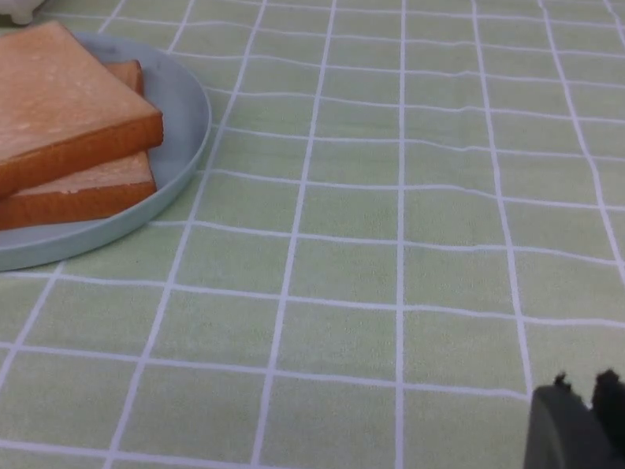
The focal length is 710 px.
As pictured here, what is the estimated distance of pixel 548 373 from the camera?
26.6 cm

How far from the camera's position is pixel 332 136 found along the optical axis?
0.385 m

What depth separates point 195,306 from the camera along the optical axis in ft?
0.951

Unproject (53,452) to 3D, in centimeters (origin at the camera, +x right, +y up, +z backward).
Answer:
(-8.7, -7.4, -23.8)

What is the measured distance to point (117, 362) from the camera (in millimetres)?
268

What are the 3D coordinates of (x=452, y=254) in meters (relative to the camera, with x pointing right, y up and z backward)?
(0.062, -0.009, -0.315)

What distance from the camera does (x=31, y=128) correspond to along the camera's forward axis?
12.63 inches

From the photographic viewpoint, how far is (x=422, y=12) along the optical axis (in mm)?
502

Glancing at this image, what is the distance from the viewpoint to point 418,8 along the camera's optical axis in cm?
50.6

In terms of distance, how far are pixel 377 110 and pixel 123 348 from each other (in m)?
0.205

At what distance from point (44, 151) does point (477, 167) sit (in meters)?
0.206

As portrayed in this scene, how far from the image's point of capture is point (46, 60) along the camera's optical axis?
14.51 inches

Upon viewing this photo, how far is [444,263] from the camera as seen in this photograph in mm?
310

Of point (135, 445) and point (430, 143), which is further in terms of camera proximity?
point (430, 143)

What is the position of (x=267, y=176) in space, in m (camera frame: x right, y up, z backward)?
(-0.022, 0.029, -0.356)

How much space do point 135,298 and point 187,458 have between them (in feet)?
0.263

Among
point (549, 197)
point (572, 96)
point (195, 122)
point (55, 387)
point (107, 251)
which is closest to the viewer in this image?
point (55, 387)

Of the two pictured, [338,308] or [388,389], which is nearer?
[388,389]

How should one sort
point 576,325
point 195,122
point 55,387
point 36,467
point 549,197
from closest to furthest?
point 36,467, point 55,387, point 576,325, point 549,197, point 195,122

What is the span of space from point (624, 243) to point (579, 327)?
0.060m

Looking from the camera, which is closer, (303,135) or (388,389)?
(388,389)

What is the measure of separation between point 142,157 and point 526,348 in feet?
0.619

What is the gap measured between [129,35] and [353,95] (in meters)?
0.159
